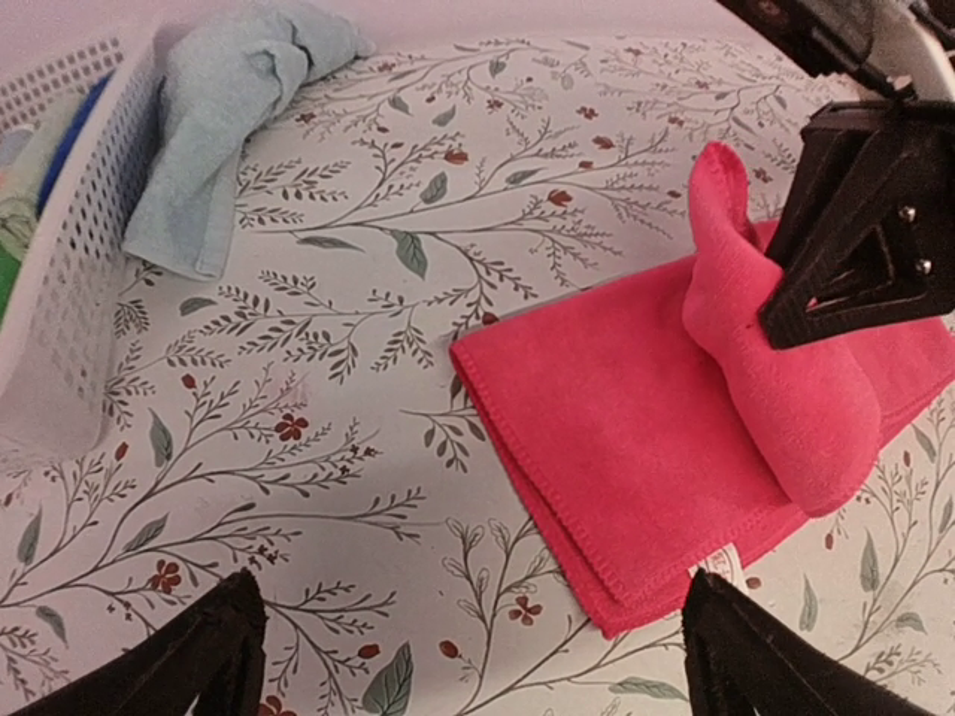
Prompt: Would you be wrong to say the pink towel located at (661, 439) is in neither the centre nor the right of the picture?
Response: yes

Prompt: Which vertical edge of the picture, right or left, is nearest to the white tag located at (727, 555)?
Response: right

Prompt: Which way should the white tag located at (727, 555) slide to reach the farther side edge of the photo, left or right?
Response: left

